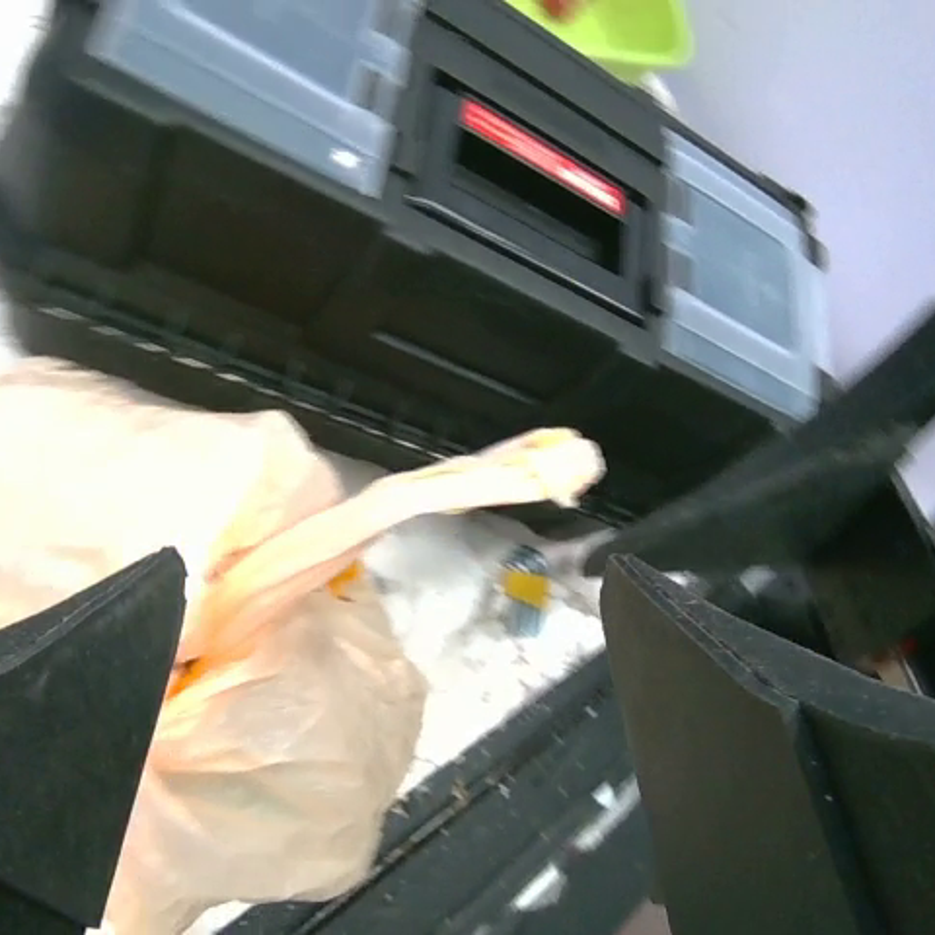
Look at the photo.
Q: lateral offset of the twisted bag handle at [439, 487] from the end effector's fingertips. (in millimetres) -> Roughly 10 mm to the right for the twisted bag handle at [439, 487].
